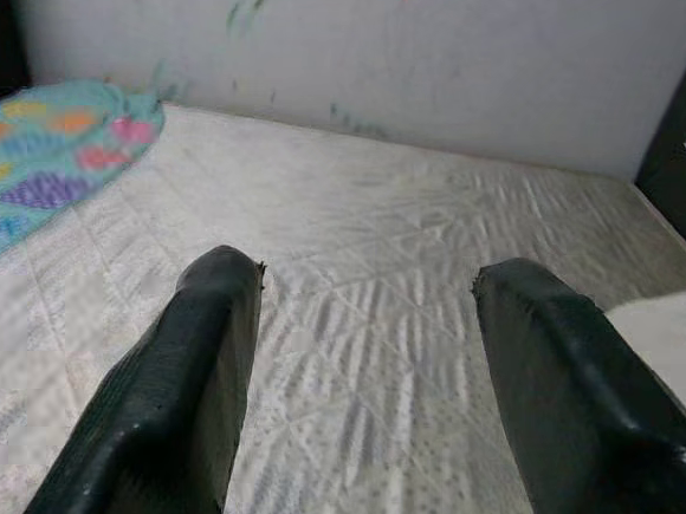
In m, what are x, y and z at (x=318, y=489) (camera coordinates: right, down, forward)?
(-0.025, 0.239, 0.497)

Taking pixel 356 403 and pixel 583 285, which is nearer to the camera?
pixel 356 403

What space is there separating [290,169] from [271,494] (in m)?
0.80

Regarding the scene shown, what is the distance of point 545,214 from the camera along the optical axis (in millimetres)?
1101

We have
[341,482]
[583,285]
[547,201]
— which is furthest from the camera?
[547,201]

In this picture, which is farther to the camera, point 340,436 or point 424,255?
point 424,255

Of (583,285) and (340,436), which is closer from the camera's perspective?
(340,436)

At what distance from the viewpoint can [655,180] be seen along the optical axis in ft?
3.97

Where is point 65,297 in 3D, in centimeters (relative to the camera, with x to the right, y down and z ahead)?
(-40.2, 5.8, 68.6)

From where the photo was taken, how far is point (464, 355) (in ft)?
2.28

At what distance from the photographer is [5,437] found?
499 millimetres

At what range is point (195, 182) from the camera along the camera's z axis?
1032 millimetres

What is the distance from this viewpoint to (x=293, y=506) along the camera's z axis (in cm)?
47.9

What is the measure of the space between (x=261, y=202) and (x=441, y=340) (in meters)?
0.48

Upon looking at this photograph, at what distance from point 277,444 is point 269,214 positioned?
0.52m

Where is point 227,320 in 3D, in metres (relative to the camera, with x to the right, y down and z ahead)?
(-0.017, 0.009, 0.071)

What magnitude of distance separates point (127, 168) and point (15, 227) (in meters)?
0.29

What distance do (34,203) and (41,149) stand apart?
257 millimetres

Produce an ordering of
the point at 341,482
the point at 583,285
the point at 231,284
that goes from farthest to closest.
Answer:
1. the point at 583,285
2. the point at 341,482
3. the point at 231,284

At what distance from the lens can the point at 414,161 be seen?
1.28m

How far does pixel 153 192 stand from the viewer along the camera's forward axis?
97.9cm

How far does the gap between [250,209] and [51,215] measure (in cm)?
35.8

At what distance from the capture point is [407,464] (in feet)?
1.75
